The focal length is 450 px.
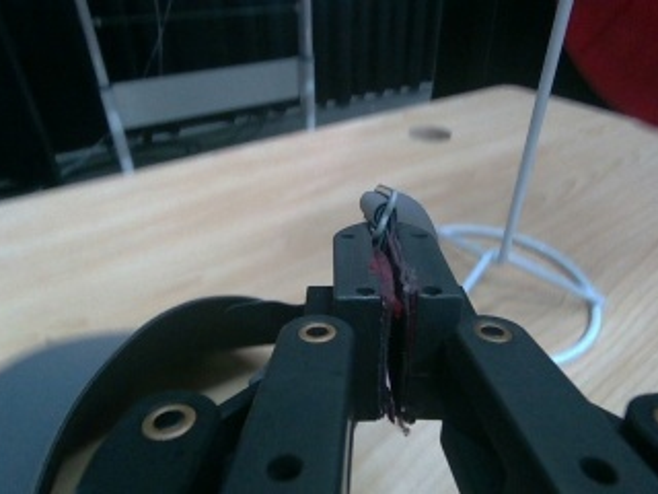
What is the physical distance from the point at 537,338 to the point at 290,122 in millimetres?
2120

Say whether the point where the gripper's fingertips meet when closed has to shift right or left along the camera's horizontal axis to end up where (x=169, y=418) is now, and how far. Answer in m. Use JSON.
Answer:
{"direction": "left", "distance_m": 0.033}

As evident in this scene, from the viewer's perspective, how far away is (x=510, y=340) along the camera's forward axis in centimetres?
7.2

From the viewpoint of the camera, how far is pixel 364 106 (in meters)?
2.474

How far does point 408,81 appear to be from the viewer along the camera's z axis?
8.671 ft

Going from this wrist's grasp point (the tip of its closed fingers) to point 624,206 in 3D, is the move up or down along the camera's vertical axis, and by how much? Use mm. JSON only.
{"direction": "up", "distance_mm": 42}

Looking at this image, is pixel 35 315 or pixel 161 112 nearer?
pixel 35 315

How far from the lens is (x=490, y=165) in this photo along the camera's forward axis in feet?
1.459

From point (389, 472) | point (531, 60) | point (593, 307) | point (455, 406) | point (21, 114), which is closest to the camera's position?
point (455, 406)

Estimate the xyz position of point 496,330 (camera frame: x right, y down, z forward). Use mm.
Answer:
(29, 14, 75)

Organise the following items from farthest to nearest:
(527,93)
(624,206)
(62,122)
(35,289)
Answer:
1. (62,122)
2. (527,93)
3. (624,206)
4. (35,289)

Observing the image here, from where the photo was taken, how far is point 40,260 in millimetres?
317

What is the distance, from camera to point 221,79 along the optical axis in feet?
5.476

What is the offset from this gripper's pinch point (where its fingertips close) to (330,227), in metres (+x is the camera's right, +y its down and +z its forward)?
(-0.011, -0.023, 0.237)

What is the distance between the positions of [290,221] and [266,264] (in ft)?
0.191

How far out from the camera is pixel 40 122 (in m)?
1.331

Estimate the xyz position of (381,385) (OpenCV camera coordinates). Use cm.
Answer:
(1.0, 2.6, 8.4)

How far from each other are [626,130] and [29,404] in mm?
626

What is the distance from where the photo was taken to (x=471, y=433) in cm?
7.1

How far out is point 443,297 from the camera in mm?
77

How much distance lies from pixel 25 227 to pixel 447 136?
42.0 centimetres

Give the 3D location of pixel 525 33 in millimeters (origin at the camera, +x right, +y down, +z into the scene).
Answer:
(649, -703, 1454)

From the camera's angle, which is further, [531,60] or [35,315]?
[531,60]

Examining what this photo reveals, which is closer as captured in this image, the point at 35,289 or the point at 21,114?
the point at 35,289

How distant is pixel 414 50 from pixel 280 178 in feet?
7.994

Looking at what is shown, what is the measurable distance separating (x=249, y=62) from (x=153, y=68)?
1.492 ft

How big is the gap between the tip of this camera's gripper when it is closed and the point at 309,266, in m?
0.198
